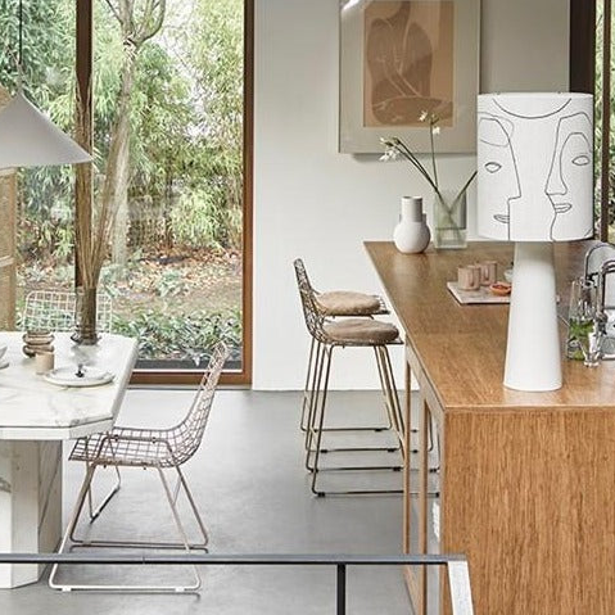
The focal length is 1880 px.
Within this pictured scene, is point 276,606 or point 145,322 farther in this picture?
point 145,322

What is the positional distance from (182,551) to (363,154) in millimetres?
3847

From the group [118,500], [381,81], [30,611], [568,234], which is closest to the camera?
[568,234]

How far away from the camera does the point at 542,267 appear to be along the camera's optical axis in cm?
538

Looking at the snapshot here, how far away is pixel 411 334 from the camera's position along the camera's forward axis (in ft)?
20.9

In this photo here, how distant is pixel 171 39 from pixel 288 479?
3247mm

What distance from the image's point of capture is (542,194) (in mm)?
5205

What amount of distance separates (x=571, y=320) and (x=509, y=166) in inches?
36.1

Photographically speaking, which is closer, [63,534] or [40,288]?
[63,534]

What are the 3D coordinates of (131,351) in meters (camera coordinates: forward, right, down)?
(7.52, -0.70, 0.17)

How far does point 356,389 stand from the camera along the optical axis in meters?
10.5

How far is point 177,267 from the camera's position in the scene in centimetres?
1079

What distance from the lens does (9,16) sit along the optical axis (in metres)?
10.5

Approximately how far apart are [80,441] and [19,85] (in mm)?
2767

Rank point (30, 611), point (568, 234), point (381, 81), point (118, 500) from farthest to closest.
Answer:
1. point (381, 81)
2. point (118, 500)
3. point (30, 611)
4. point (568, 234)

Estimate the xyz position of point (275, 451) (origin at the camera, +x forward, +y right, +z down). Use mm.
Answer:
(8944, -153, 685)

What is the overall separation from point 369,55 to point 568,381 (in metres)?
5.11

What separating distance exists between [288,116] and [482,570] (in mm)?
5556

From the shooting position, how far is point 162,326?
1082 cm

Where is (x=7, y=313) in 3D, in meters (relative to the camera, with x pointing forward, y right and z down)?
(9.84, -1.57, 0.03)

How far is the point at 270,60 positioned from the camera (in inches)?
411

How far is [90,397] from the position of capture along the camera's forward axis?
6583mm
